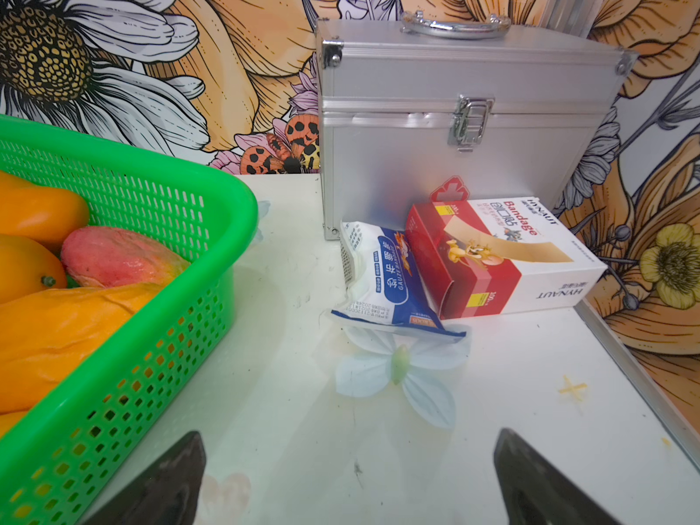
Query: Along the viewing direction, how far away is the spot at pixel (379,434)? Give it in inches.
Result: 7.3 inches
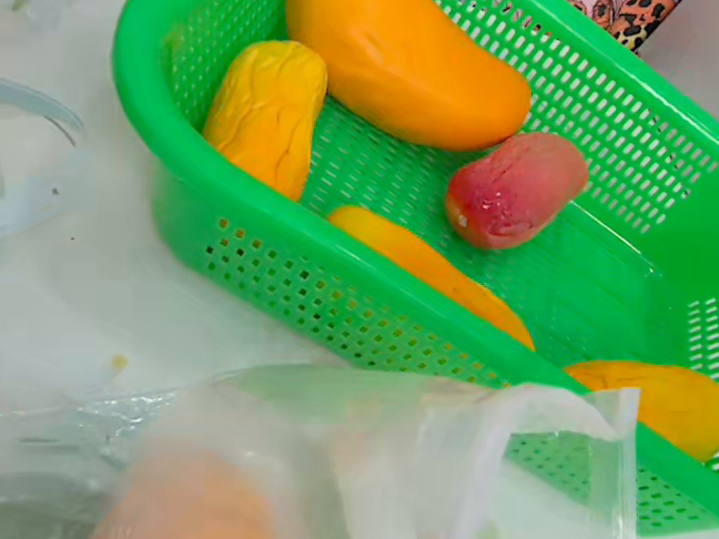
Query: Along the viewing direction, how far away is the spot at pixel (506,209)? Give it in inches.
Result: 15.7 inches
